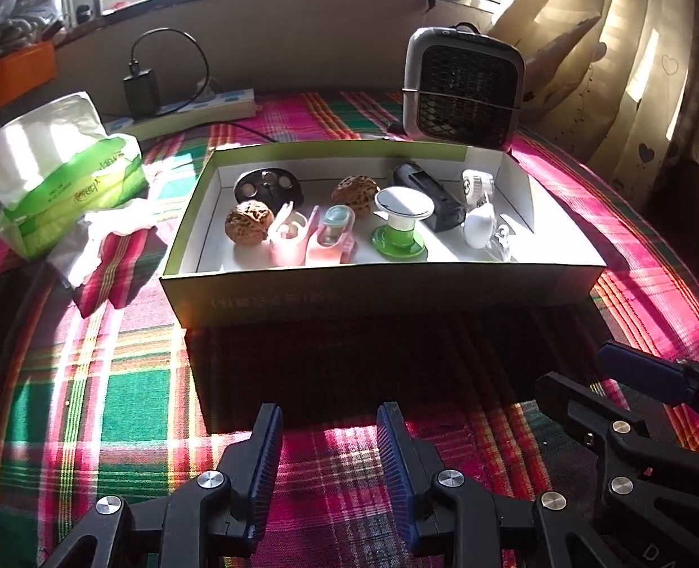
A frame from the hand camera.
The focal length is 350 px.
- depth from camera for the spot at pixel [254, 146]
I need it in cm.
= 23.9
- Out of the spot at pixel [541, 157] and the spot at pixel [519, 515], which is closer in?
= spot at pixel [519, 515]
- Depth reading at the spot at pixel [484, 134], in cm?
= 30.6
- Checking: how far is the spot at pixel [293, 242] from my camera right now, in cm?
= 18.2
